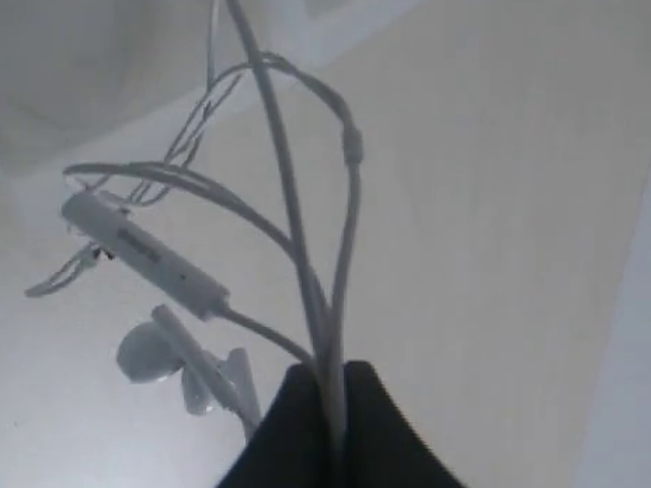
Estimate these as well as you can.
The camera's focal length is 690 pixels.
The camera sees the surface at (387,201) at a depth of 29.0 cm.
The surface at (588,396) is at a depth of 56.9 cm.
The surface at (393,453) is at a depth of 8.7 cm.
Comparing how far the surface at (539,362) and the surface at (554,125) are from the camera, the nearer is the surface at (554,125).
